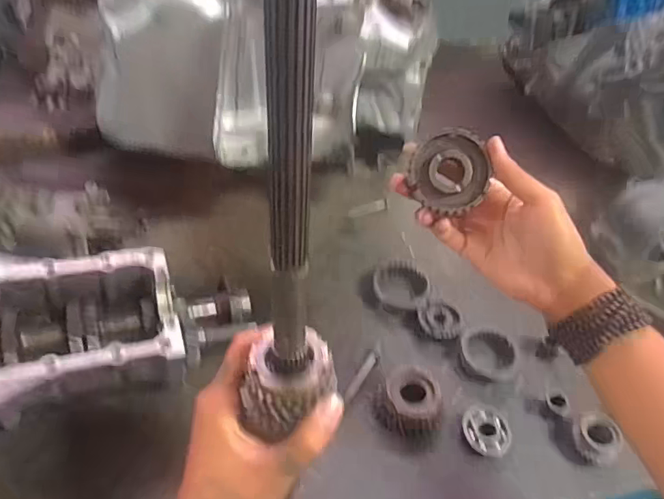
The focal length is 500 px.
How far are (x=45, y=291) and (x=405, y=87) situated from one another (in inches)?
20.93

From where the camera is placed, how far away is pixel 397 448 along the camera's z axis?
53.6cm

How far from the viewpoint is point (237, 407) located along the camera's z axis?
0.337 meters

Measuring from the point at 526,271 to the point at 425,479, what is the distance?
0.251 m

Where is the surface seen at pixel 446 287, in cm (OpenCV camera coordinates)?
(16.0, 5.3, 69.0)

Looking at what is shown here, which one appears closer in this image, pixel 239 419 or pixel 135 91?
pixel 239 419

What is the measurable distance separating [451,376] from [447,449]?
9.5 cm

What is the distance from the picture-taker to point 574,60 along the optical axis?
0.801 metres

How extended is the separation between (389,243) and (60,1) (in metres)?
0.531

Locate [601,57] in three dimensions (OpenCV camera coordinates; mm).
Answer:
(425, -301, 760)

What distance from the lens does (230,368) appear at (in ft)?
1.131

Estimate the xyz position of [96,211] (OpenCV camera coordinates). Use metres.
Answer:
(-0.303, -0.049, 0.653)

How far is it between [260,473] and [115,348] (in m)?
0.223

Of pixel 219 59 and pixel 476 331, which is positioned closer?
pixel 219 59

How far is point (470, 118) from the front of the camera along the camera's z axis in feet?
4.014

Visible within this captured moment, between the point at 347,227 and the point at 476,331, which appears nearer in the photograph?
the point at 476,331

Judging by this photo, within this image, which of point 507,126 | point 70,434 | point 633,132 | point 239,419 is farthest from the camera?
point 507,126

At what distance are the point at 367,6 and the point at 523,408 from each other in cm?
53.8

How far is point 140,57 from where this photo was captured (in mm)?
562

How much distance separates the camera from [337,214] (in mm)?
783

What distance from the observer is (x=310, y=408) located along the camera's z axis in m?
0.320

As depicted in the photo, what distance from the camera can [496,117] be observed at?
46.21 inches

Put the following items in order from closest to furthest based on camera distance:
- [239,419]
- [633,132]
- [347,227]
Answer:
[239,419] < [347,227] < [633,132]
